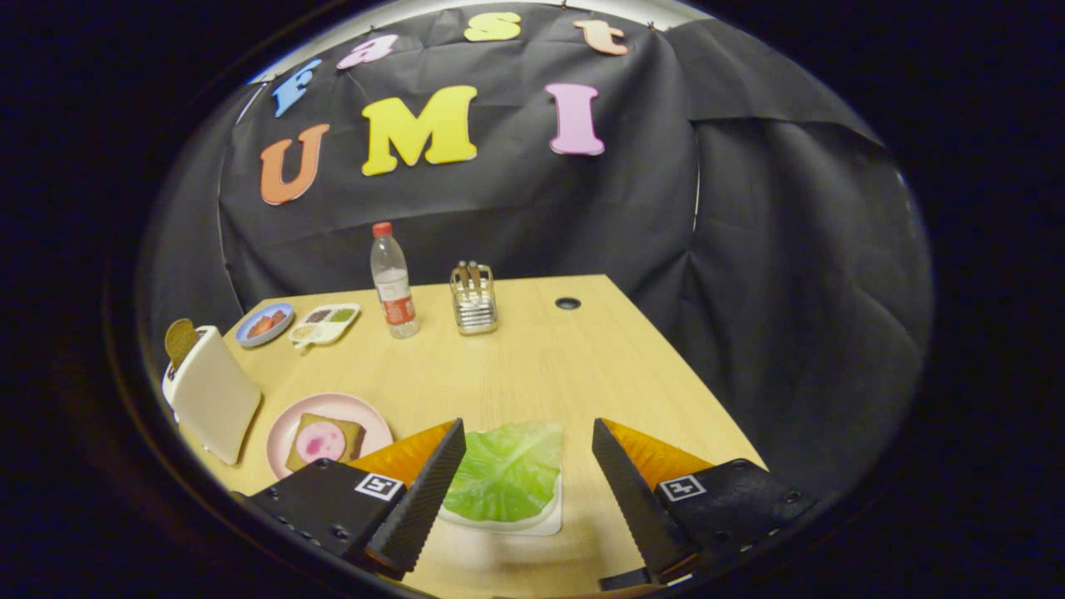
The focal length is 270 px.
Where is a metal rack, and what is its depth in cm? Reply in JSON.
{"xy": [473, 299], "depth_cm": 46.6}
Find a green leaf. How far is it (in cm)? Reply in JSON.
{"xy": [506, 470], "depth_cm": 21.7}
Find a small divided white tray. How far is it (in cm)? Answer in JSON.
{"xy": [325, 324], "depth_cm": 46.1}
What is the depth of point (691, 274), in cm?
81.1
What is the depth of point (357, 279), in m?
0.733
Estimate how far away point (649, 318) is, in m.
0.969
